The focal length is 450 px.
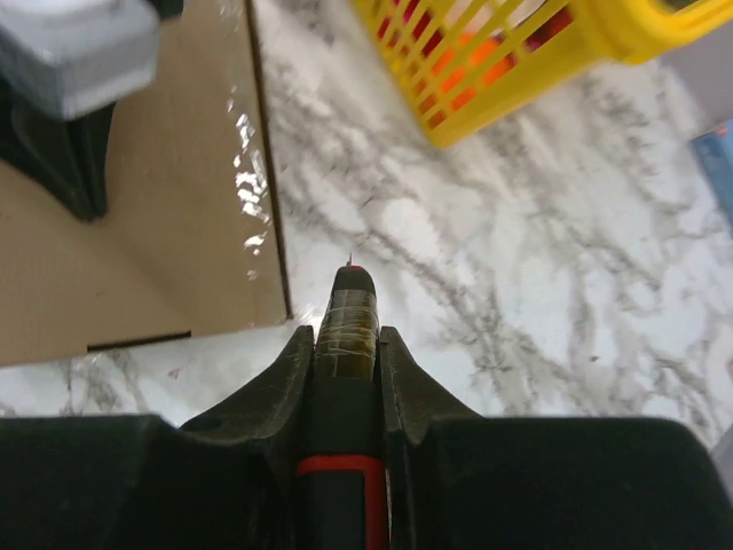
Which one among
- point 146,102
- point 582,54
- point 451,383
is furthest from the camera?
point 451,383

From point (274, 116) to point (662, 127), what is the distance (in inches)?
16.54

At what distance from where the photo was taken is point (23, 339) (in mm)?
260

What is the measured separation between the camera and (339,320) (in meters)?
0.139

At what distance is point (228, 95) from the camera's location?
0.305m

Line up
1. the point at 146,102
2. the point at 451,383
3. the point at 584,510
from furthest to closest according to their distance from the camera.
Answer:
the point at 451,383, the point at 146,102, the point at 584,510

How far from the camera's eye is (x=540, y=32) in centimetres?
24.4

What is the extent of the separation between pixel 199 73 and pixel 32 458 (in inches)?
12.45

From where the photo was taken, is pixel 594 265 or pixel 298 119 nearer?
pixel 298 119

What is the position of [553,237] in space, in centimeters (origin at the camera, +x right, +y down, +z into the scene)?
(18.0, -3.9, 43.9)

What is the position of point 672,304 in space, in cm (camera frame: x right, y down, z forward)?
(32.2, 2.8, 47.3)

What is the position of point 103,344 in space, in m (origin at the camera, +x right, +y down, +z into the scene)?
(-0.162, 0.041, 0.271)

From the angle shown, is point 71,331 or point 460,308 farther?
point 460,308

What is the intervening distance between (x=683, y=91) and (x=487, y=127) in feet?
0.860

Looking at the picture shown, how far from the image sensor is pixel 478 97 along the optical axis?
30.5 cm

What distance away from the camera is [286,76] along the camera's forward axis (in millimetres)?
381

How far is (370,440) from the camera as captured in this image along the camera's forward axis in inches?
3.94

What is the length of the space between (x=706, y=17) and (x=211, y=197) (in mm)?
273

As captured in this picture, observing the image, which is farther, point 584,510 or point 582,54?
point 582,54

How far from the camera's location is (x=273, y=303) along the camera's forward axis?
11.82 inches

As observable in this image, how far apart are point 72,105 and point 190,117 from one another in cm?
16.7

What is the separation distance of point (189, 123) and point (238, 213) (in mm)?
68

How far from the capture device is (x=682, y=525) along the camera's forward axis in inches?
1.39
